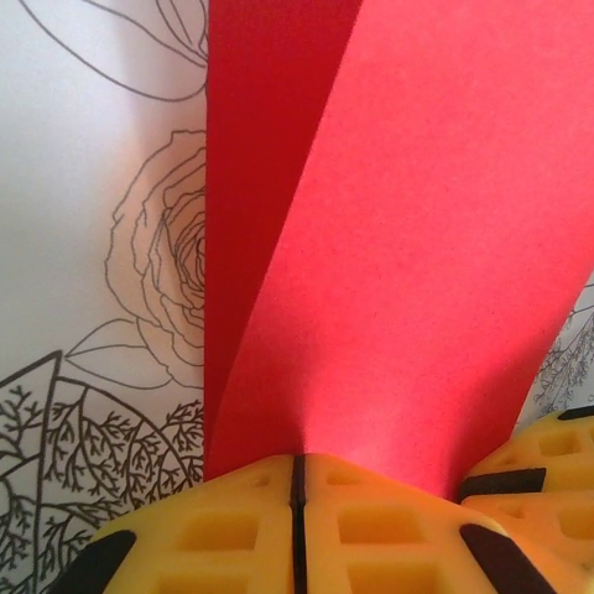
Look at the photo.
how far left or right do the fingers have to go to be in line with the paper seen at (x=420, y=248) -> Roughly 24 millimetres right.
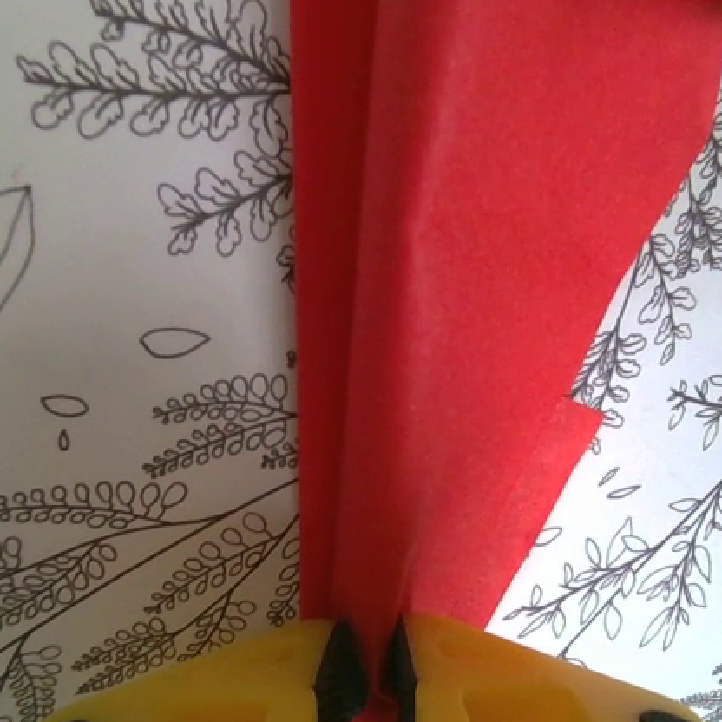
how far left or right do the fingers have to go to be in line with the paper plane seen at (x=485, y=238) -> Roughly 14 millimetres right.
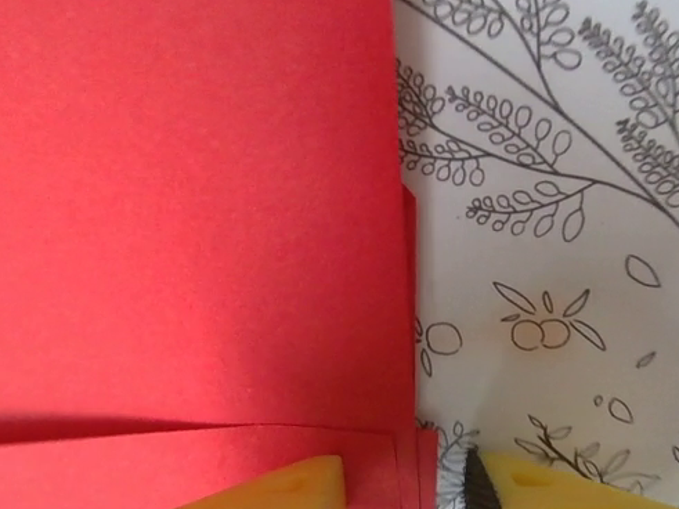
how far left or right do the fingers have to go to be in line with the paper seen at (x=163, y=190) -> Roughly 36 millimetres left.
